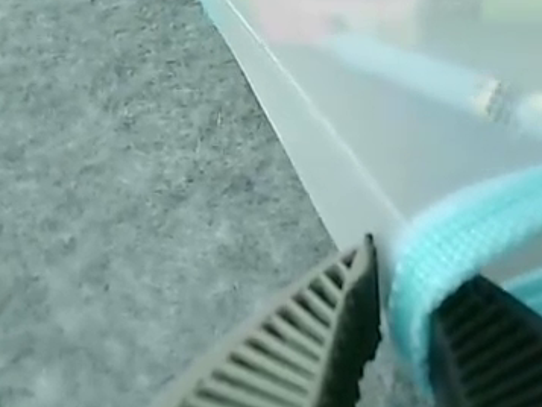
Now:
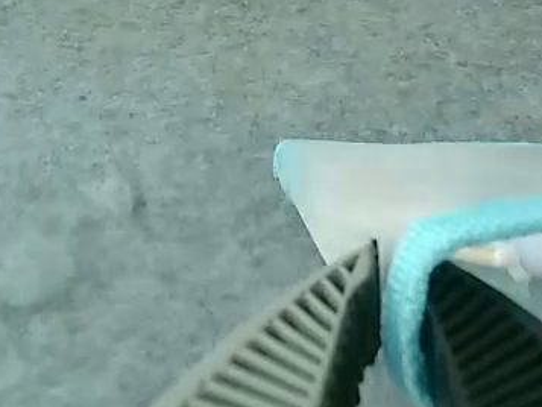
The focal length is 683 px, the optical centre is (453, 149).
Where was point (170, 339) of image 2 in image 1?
[21, 228]
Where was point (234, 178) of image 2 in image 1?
[86, 34]
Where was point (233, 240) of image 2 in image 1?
[90, 105]
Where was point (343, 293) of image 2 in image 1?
on the gripper
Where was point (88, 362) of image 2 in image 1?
out of view
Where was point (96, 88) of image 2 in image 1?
out of view
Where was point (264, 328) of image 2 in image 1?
on the gripper
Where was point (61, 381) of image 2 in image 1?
out of view
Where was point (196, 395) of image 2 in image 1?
on the gripper
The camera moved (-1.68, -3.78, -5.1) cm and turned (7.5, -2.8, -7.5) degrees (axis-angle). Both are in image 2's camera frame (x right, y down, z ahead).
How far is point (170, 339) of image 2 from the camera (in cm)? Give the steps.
Same point in image 1: (21, 228)
Lens distortion: small
Without the rotation = (21, 228) rotated by (-7.5, 2.8, 7.5) degrees = (47, 262)
Disparity in x = 47 − 170 = -123 px
Pixels from centre = 47 − 453 = -406 px
Depth = (focal length × move right − pixels from centre × move ahead) / disparity = (683 × (-1.68) − (-406) × (-5.1)) / (-123) = (-1147.44 − 2070.6) / (-123) = -3218.04 / (-123) = 26.2 cm
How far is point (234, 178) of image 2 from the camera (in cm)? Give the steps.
Same point in image 1: (86, 34)
Lens distortion: small
Without the rotation = (86, 34) rotated by (-7.5, 2.8, 7.5) degrees = (145, 83)
Disparity in y = 83 − 178 = -95 px
Pixels from centre = 83 − 149 = -66 px
Depth = (focal length × move down − pixels from centre × move ahead) / disparity = (683 × (-3.78) − (-66) × (-5.1)) / (-95) = (-2581.74 − 336.6) / (-95) = -2918.34 / (-95) = 30.7 cm
